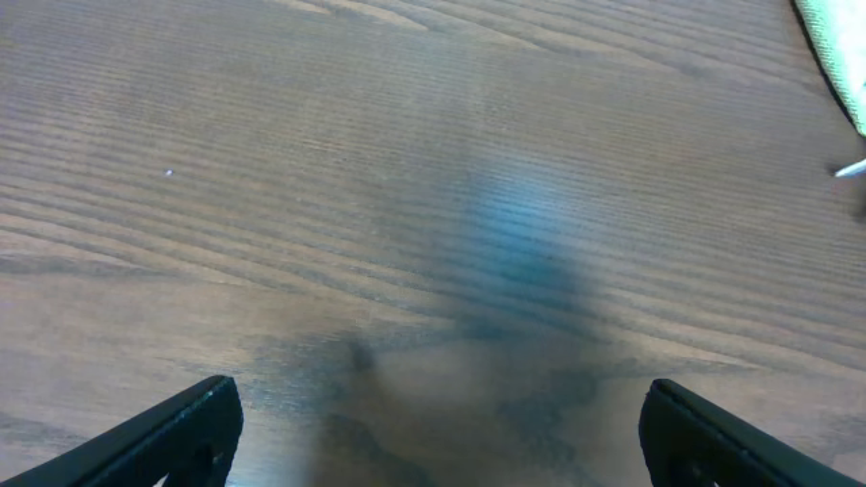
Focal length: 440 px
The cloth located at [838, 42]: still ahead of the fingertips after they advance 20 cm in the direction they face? yes
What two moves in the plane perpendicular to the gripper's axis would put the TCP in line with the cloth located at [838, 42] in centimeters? right by 26.3 cm, up by 6.5 cm
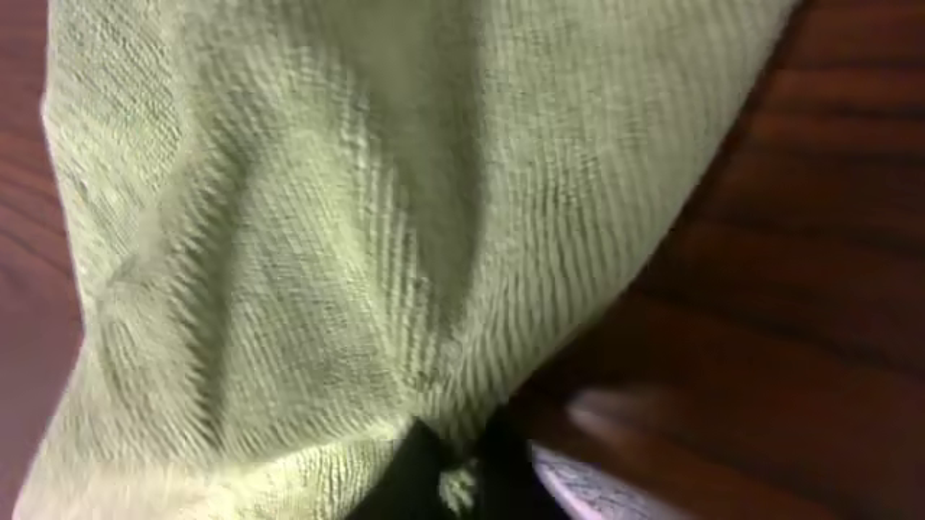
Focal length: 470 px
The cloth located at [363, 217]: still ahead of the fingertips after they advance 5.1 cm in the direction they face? no
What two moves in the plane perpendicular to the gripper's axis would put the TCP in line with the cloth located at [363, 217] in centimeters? left by 2.0 cm, up by 3.8 cm
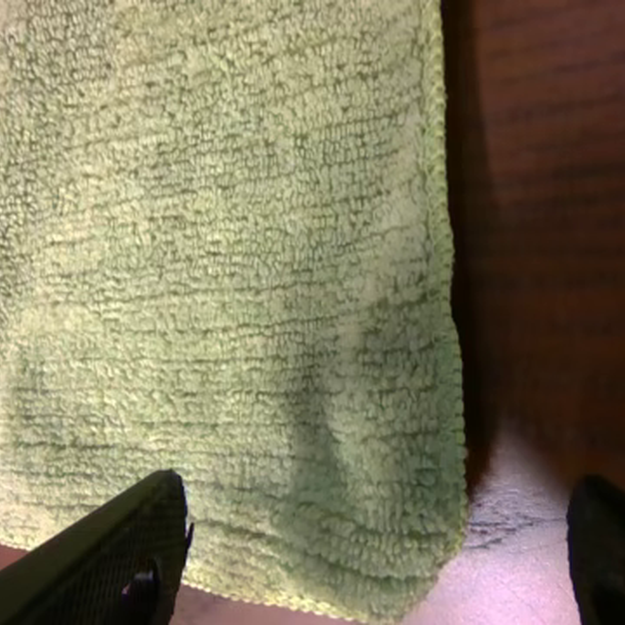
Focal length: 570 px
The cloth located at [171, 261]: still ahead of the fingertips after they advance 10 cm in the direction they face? no
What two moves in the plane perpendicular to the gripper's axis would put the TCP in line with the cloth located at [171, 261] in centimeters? left by 4.7 cm, up by 2.8 cm
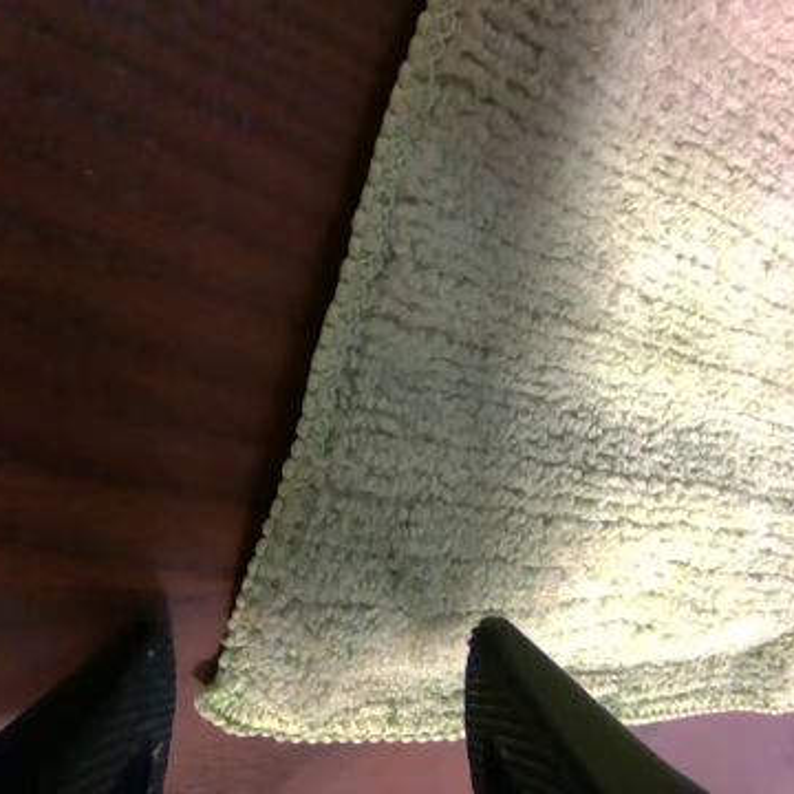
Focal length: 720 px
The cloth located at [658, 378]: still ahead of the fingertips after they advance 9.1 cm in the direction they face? no
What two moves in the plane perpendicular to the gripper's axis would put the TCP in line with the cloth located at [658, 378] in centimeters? right by 6.0 cm, up by 2.2 cm
